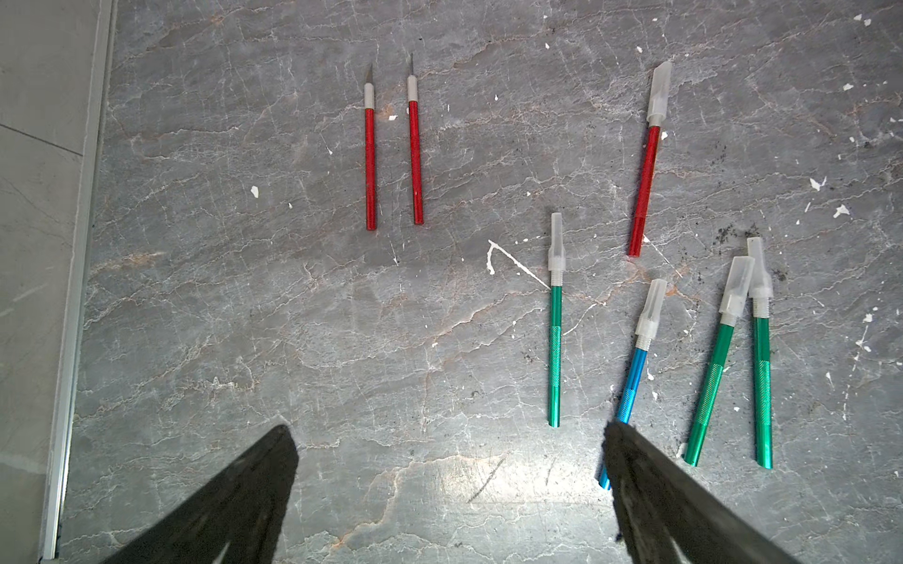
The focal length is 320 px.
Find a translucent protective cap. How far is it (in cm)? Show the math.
Pixel: (656, 114)
Edge pixels: (655, 125), (663, 62)
Apparent size = √((663 - 655)² + (125 - 62)²) = 64 px
Real size ≈ 4.9 cm
Depth = focal length × real size / apparent size = 320 × 4.9 / 64 = 24.5 cm
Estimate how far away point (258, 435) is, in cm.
24.6
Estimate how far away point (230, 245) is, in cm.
26.3
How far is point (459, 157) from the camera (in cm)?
25.4
